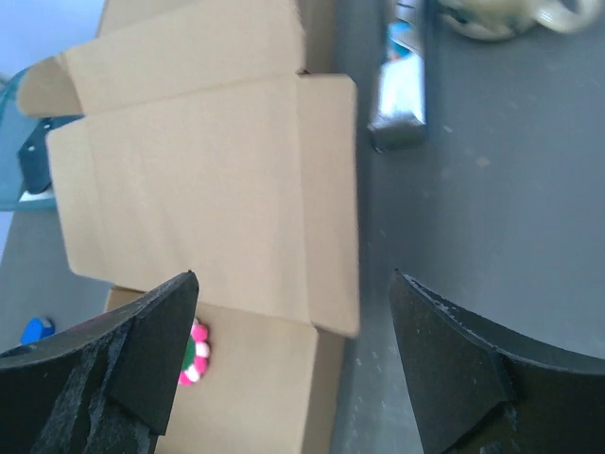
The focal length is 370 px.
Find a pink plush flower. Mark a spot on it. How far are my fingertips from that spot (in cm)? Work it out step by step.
Where the fingertips would meet: pixel (293, 280), depth ≈ 14.9 cm
Pink plush flower: pixel (194, 366), depth ≈ 38.3 cm
Forward = object depth − fingertip depth = 38.3 − 14.9 = 23.4 cm
Right of the fingertips ≈ -10.9 cm
Down from the fingertips ≈ 12.1 cm
Straight-line distance = √(forward² + right² + down²) = √(23.4² + (-10.9)² + 12.1²) = 28.5 cm
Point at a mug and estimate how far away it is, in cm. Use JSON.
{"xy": [482, 19], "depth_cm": 28.9}
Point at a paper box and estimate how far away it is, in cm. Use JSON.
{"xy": [206, 163], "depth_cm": 30.8}
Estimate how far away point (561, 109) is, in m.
0.29
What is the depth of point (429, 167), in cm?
32.9
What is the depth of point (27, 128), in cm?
67.7
